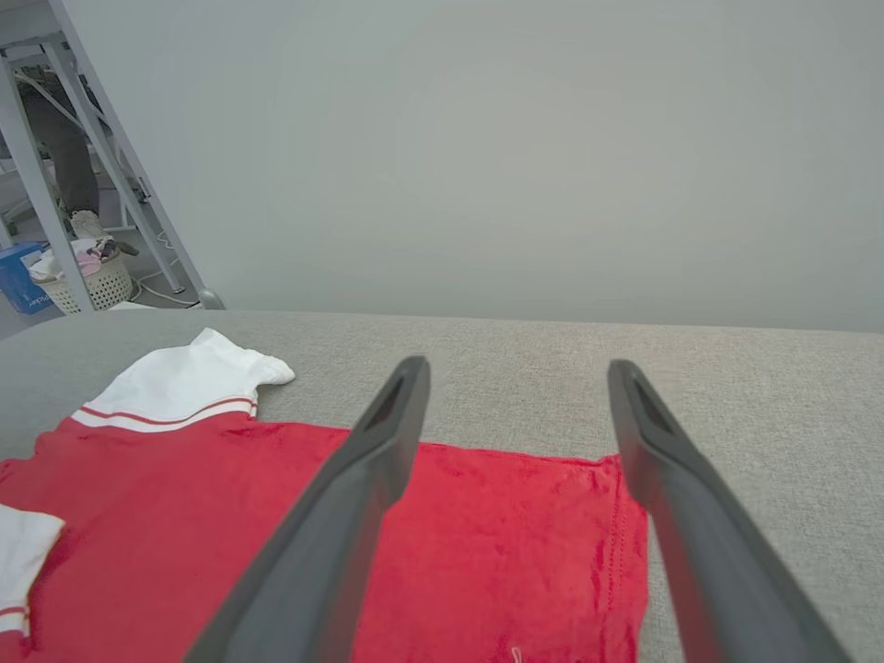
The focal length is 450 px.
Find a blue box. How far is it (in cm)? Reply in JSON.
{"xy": [13, 276], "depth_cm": 145.0}
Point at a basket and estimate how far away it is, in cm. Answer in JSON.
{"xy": [110, 284], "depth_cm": 136.5}
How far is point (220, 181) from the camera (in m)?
0.689
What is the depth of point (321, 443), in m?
0.300
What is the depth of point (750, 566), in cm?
6.0
